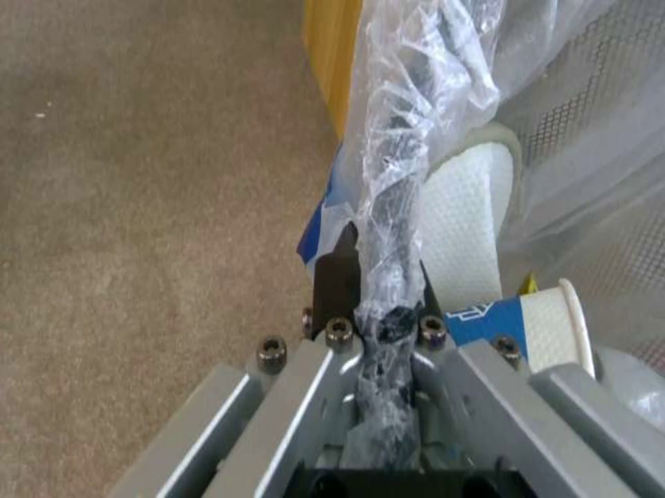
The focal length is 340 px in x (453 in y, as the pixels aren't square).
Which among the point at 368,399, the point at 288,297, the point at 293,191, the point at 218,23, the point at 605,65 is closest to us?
the point at 368,399

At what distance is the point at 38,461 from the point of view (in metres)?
0.351

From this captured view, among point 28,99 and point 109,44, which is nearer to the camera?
point 28,99

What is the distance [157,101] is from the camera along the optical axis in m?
0.586

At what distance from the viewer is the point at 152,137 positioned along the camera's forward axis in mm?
553

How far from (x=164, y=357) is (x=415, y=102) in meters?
0.408

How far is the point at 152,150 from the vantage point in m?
0.541

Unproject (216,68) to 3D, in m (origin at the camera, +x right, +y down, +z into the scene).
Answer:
(-0.223, -0.265, 0.648)

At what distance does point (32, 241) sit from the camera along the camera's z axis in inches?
17.49

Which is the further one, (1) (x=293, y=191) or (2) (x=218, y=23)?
(2) (x=218, y=23)

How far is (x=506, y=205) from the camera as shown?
241 millimetres

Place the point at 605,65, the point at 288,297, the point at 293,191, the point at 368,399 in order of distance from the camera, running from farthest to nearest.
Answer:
the point at 293,191 > the point at 288,297 > the point at 605,65 > the point at 368,399

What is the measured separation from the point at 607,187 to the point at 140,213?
0.534 metres

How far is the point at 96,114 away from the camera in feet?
1.801

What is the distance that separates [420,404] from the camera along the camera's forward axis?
0.103 meters

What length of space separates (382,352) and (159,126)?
22.87 inches

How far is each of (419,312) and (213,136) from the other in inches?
21.55

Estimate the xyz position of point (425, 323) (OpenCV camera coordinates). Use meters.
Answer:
(0.029, 0.017, 0.106)

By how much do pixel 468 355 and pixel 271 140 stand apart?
1.833 ft

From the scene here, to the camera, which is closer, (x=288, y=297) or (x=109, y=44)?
(x=288, y=297)

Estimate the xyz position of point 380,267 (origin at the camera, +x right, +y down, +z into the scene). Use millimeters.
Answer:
(16, 4, 111)

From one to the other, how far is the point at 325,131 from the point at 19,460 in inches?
21.34

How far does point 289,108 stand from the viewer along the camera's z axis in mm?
642
